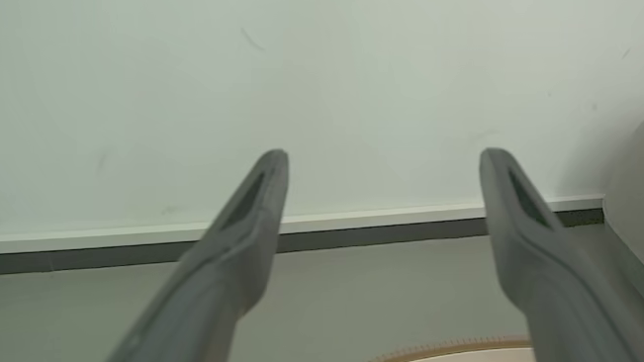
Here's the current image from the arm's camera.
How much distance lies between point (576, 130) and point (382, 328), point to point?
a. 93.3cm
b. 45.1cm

b.

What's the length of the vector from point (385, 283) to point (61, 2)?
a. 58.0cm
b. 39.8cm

a.

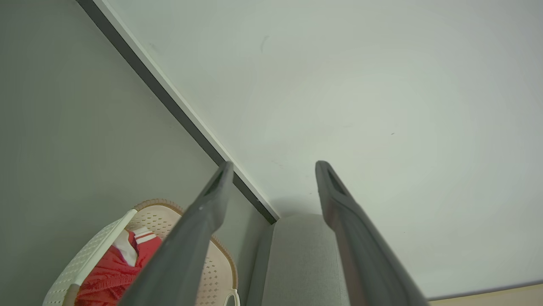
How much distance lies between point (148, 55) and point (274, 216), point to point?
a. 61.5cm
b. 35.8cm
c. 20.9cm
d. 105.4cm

a.

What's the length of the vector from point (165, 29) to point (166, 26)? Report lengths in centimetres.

0.9cm

